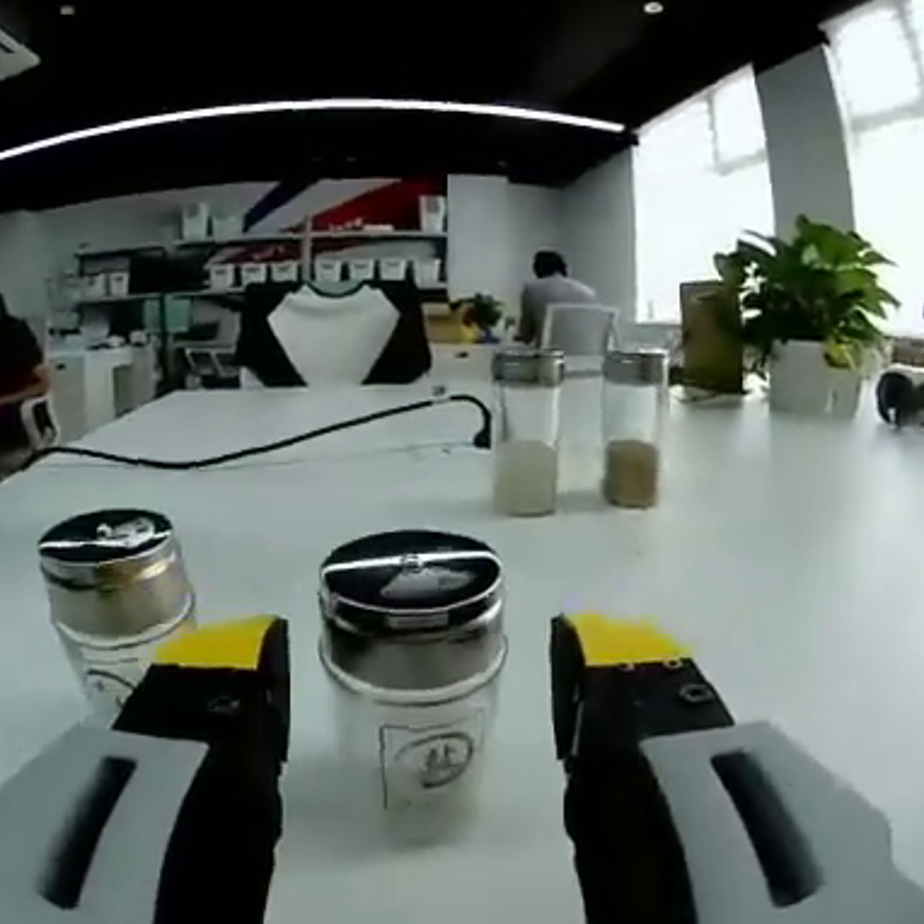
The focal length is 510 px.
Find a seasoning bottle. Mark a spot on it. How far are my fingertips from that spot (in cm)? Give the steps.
Where the fingertips would meet: at (414, 592), depth ≈ 12.4 cm
Seasoning bottle: at (530, 376), depth ≈ 35.1 cm
Ahead = object depth − fingertip depth = 35.1 − 12.4 = 22.7 cm
Right of the fingertips ≈ 7.7 cm
Down from the fingertips ≈ -6.5 cm
Total distance = √(ahead² + right² + down²) = √(22.7² + 7.7² + (-6.5)²) = 24.8 cm
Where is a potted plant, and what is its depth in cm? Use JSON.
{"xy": [809, 291], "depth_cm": 68.8}
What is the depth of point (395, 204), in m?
4.986
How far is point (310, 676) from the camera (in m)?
0.187
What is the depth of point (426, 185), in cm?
500.7
